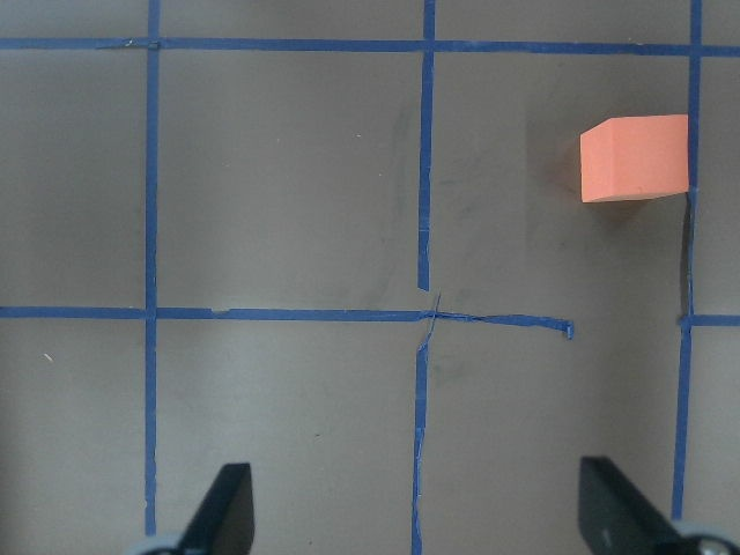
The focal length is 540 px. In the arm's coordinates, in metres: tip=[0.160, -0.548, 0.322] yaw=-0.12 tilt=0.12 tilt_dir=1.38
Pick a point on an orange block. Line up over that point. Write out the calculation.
Orange block: pixel (633, 156)
Where the gripper would land: (386, 349)
Gap right in the picture ≈ 0.195 m
Gap up in the picture ≈ 0.155 m
Picture right, in the arm's axes = (cos(yaw), sin(yaw)) = (cos(-0.12), sin(-0.12)) = (0.993, -0.120)
Picture up, in the arm's axes = (-sin(yaw), cos(yaw)) = (0.120, 0.993)
Move = gap right · picture right + gap up · picture up = 0.195 · (0.993, -0.120) + 0.155 · (0.120, 0.993) = (0.212, 0.131) m
Goal = tip + move = (0.160, -0.548) + (0.212, 0.131) = (0.372, -0.417) m
Distance to move = √(0.212² + 0.131²) = 0.249 m
Lined up to begin with (within 0.02 m)? 0.249 ≥ 0.02, so no
